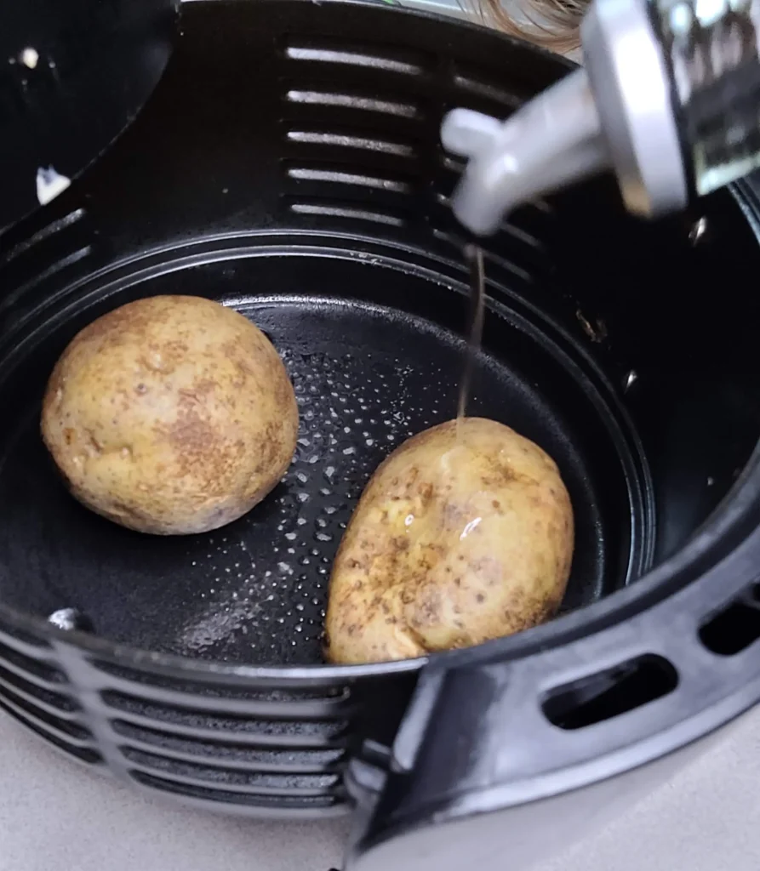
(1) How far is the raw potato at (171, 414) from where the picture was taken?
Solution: 40.8 centimetres.
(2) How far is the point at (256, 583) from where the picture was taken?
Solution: 44.3 centimetres.
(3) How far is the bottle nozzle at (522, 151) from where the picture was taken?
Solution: 30.8 centimetres.
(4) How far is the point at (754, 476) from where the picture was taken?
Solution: 33.0 centimetres.
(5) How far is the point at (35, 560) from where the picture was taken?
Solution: 44.5 centimetres.
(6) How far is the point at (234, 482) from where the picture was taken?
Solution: 42.1 centimetres.
